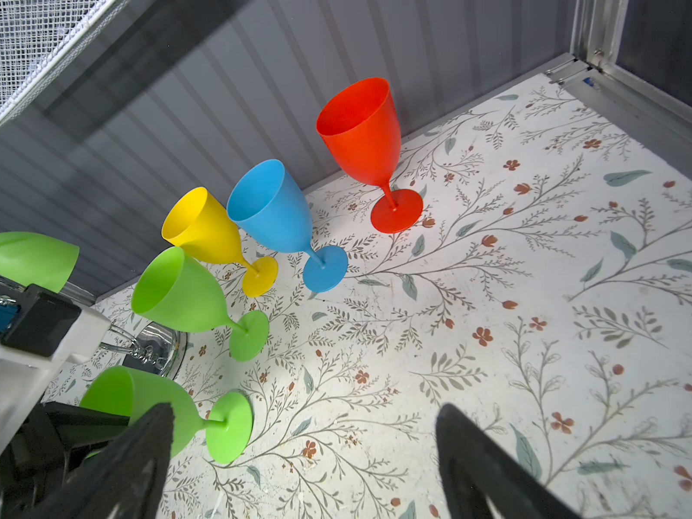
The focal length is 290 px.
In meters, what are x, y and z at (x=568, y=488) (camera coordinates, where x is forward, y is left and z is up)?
(0.237, -0.155, -0.152)

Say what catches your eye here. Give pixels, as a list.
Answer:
- red plastic wine glass [357, 130]
- bright green plastic wine glass [182, 418]
- yellow plastic wine glass [205, 229]
- blue plastic wine glass [267, 206]

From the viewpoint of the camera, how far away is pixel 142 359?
1.529 feet

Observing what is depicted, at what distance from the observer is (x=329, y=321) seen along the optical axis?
0.39 meters

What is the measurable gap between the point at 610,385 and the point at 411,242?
0.21 meters

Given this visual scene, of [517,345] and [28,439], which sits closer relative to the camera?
[28,439]

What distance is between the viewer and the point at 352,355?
34.9 cm

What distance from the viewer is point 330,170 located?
57.4 cm

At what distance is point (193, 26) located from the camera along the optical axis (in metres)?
0.36

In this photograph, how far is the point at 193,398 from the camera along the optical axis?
16.11 inches

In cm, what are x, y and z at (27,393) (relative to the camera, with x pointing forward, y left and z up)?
(14.7, 18.8, -7.5)

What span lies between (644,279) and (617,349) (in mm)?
65

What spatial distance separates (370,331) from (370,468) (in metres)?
0.13

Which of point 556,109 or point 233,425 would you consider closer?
point 233,425

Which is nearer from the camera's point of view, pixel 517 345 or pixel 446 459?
pixel 446 459

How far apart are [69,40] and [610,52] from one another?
678 millimetres

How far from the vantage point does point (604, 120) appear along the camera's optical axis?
0.38 metres

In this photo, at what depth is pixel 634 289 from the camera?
0.28 metres
